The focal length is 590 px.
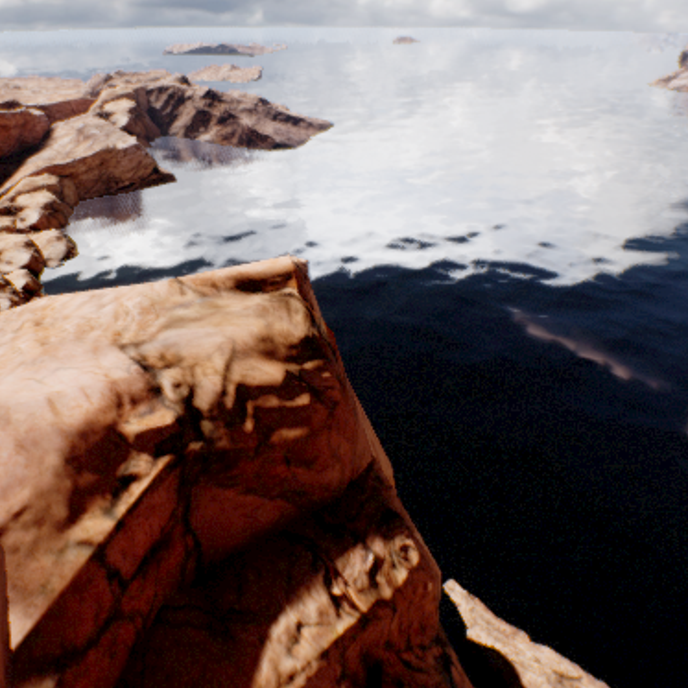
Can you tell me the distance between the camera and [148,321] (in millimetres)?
16692

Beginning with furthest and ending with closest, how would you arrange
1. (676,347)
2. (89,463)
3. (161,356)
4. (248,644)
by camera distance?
(676,347), (161,356), (248,644), (89,463)

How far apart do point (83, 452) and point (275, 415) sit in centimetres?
529

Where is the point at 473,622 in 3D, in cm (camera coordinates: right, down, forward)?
(594, 1341, 3254)

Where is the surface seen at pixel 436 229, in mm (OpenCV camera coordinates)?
(11427, -15053, 77822)

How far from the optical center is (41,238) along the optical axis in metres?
64.1

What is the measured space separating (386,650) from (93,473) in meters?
8.38

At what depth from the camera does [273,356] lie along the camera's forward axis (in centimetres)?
1730

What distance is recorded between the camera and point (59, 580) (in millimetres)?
10551

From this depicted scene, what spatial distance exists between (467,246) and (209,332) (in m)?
61.1

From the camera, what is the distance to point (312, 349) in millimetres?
18204

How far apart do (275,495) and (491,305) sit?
160ft

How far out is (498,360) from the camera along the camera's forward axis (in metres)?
52.8

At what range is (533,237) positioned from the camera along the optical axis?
3056 inches

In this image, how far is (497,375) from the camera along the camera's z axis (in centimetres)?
5101

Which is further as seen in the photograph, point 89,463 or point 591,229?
point 591,229

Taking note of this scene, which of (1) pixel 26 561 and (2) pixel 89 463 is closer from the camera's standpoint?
(1) pixel 26 561

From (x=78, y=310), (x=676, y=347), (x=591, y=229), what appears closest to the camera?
(x=78, y=310)

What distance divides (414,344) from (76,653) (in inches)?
1781

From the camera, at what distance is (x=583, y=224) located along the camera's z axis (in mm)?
82622

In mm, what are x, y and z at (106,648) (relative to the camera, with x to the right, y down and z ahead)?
(-4454, 5568, 11121)

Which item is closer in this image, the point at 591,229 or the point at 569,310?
the point at 569,310

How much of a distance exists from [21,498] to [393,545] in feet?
31.7
